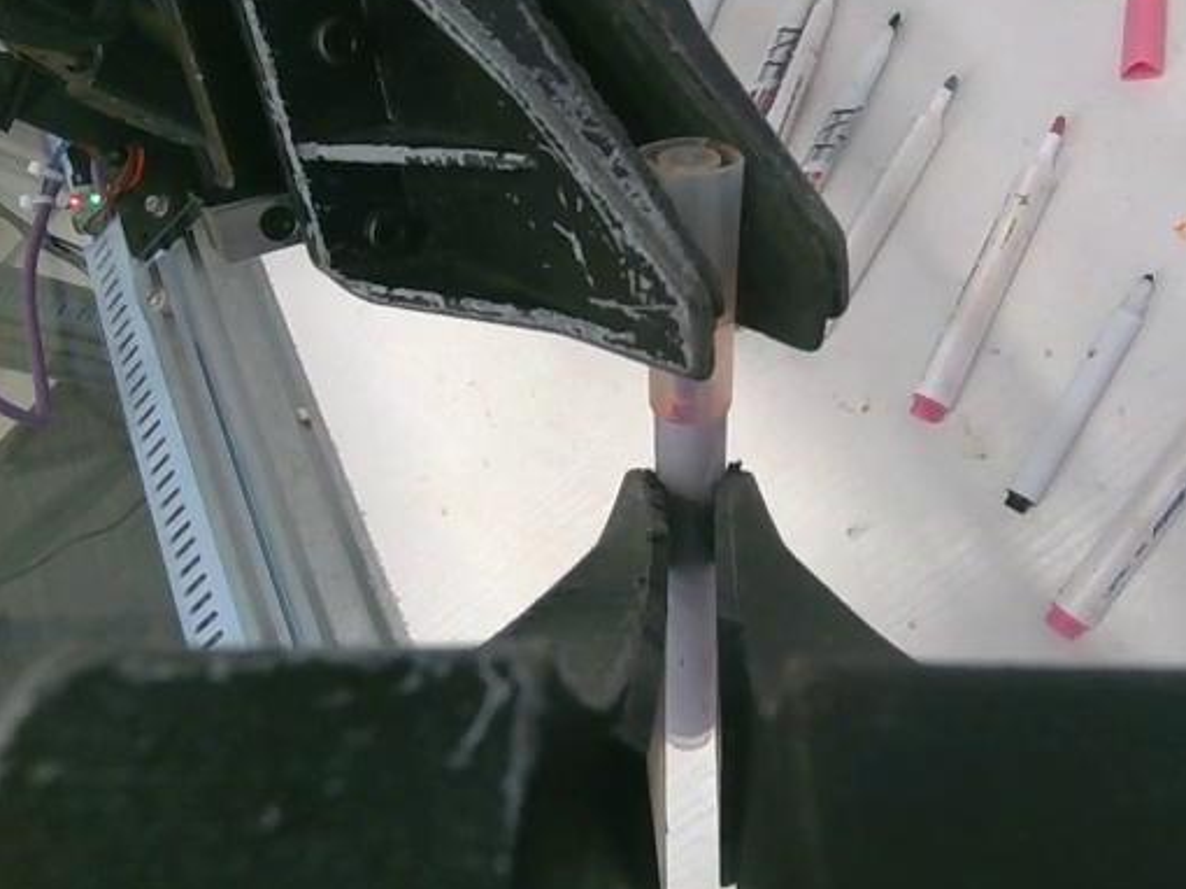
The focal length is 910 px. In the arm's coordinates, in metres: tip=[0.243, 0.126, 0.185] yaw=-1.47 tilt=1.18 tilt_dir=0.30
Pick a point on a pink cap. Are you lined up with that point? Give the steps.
Pink cap: pixel (1145, 47)
Going straight down, the gripper lands at: (926, 555)
Error right in the image: about 0.083 m
Error up in the image: about 0.161 m
Image right, in the arm's axes = (cos(yaw), sin(yaw)) = (cos(-1.47), sin(-1.47)) = (0.101, -0.995)
Image up, in the arm's axes = (-sin(yaw), cos(yaw)) = (0.995, 0.101)
Move = error right * image right + error up * image up = 0.083 * (0.101, -0.995) + 0.161 * (0.995, 0.101) = (0.169, -0.066) m
Goal = tip + move = (0.243, 0.126) + (0.169, -0.066) = (0.412, 0.060) m
Length of the move = sqrt(0.169^2 + (-0.066)^2) = 0.181 m
Lined up (within 0.02 m)? 0.181 >= 0.02, so no
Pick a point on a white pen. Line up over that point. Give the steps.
White pen: pixel (1108, 350)
Going straight down, the gripper lands at: (926, 555)
Error right in the image: about 0.061 m
Error up in the image: about 0.061 m
Image right, in the arm's axes = (cos(yaw), sin(yaw)) = (cos(-1.47), sin(-1.47)) = (0.101, -0.995)
Image up, in the arm's axes = (-sin(yaw), cos(yaw)) = (0.995, 0.101)
Move = error right * image right + error up * image up = 0.061 * (0.101, -0.995) + 0.061 * (0.995, 0.101) = (0.067, -0.055) m
Goal = tip + move = (0.243, 0.126) + (0.067, -0.055) = (0.310, 0.071) m
Length of the move = sqrt(0.067^2 + (-0.055)^2) = 0.087 m
Lined up before the move (within 0.02 m)? 0.087 >= 0.02, so no
